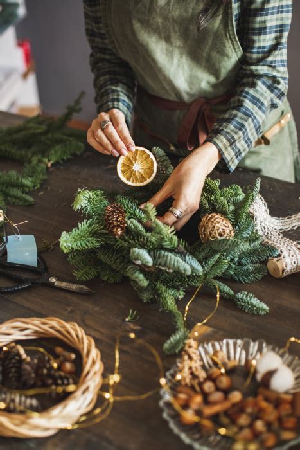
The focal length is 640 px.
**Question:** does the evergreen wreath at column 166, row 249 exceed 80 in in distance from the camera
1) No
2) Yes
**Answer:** 1

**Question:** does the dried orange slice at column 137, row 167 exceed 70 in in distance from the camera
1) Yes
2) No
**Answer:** 2

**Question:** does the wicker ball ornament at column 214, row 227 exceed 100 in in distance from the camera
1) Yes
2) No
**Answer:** 2

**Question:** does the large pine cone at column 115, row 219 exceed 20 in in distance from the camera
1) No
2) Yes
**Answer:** 2

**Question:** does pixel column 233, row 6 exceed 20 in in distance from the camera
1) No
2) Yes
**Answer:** 2

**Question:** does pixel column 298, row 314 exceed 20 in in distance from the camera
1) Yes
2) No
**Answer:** 1

